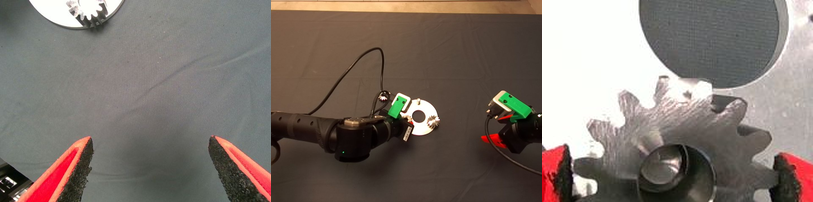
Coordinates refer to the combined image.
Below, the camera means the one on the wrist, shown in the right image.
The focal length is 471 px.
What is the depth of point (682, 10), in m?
0.16
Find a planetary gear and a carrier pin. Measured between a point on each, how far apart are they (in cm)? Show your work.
Planetary gear: at (674, 195), depth ≈ 9.2 cm
Carrier pin: at (657, 168), depth ≈ 9.2 cm
Gap across the image ≈ 0.6 cm
Depth gap = 9.2 − 9.2 = 0.0 cm
Straight-line distance = √(gap across the image² + depth gap²) = √(0.6² + 0.0²) = 0.6 cm
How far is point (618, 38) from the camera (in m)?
0.14
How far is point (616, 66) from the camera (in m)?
0.14
